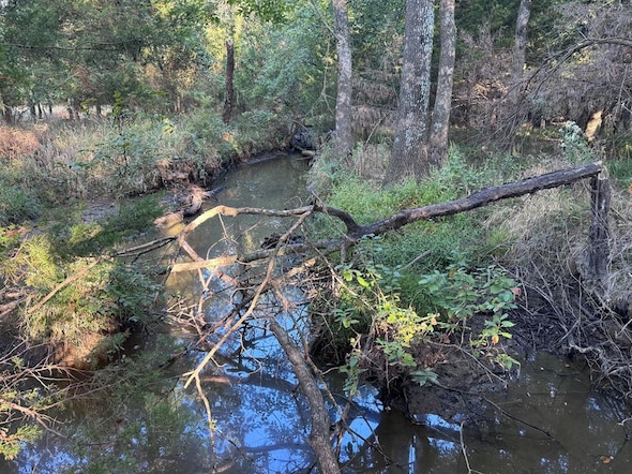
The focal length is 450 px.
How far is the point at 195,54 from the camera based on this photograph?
16.1 meters

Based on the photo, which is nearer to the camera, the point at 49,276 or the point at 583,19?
the point at 49,276

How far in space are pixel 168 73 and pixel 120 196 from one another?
8.28 meters

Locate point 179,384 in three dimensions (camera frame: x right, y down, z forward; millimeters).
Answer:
(-1416, 1526, 4651)

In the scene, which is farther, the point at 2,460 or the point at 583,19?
the point at 583,19

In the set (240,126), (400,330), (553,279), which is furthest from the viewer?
(240,126)

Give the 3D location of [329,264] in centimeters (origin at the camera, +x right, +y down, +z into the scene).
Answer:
(11, 23, 382)

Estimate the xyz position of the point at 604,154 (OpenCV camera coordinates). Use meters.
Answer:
(4.61, -1.31, 7.15)

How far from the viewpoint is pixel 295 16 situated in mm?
14869

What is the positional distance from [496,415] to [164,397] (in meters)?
2.88

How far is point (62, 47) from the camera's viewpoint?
9.43m

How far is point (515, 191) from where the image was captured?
176 inches

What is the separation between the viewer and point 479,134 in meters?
7.50

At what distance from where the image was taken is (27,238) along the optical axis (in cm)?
486

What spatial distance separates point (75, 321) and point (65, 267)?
0.58 meters

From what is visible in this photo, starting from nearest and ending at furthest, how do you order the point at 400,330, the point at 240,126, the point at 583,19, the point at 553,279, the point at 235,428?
1. the point at 400,330
2. the point at 235,428
3. the point at 553,279
4. the point at 583,19
5. the point at 240,126

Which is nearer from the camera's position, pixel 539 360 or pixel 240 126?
pixel 539 360

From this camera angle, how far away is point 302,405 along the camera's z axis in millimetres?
4369

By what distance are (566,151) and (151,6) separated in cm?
1292

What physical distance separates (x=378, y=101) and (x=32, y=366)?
10582 millimetres

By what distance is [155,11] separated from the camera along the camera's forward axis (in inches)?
547

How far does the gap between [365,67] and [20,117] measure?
9.66 metres

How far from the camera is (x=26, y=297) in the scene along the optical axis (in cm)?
405
